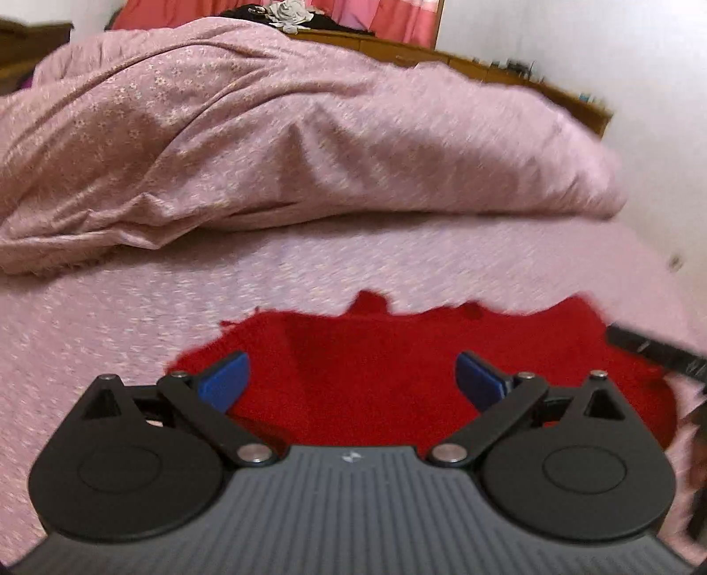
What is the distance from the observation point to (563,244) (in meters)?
0.50

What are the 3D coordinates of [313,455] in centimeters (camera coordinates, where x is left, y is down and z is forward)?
(0.8, 3.6, 6.0)

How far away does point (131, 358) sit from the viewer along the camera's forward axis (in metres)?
0.24

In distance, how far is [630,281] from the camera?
0.45m

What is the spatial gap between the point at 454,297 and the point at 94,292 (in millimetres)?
408

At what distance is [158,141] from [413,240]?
0.34 m

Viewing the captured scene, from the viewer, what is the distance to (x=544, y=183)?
1.645ft

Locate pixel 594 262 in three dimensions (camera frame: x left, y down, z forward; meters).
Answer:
(-0.426, -0.029, 0.474)

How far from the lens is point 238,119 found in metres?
0.32

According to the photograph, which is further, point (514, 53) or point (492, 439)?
point (514, 53)

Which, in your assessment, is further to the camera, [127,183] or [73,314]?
[127,183]

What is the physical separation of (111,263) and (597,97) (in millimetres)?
2508

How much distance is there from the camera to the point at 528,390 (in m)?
0.08

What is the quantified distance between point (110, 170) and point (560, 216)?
0.77 m

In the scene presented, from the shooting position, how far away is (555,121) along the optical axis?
24.54 inches

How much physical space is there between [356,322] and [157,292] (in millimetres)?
211

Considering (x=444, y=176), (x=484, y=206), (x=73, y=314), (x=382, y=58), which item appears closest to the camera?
(x=73, y=314)

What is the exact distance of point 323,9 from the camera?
1.80m

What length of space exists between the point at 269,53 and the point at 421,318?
415 millimetres

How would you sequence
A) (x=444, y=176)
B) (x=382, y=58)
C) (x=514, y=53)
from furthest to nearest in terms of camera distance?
(x=514, y=53)
(x=382, y=58)
(x=444, y=176)

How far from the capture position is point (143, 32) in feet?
1.92

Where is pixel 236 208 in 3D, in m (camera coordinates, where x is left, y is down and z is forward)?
(0.126, -0.076, 0.335)
